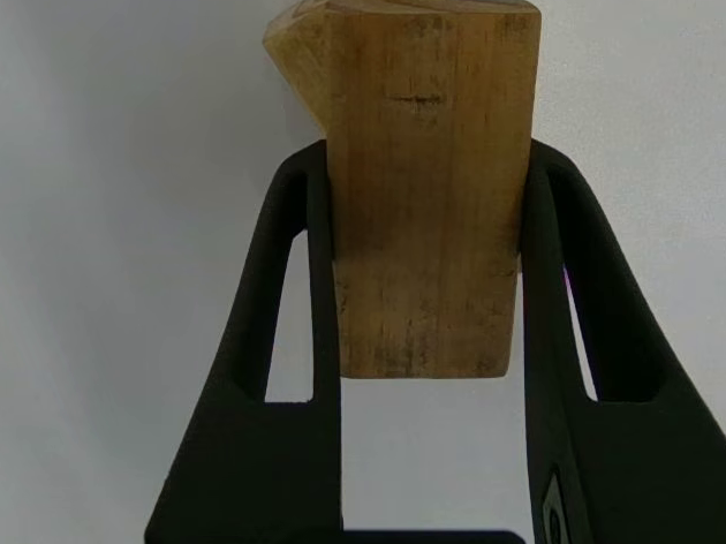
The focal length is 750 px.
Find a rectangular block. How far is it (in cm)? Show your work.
Position in the image: (429, 196)
Endpoints: (331, 187), (522, 188)
Apparent size = √((522 − 331)² + (188 − 187)²) = 191 px
Physical size ≈ 3.1 cm
Distance = focal length × physical size / apparent size = 750 × 3.1 / 191 = 12.2 cm
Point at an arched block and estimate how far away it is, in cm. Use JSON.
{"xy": [346, 15], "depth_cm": 11.1}
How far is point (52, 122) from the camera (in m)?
0.170
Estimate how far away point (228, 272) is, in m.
0.185
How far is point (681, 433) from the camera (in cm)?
7.8
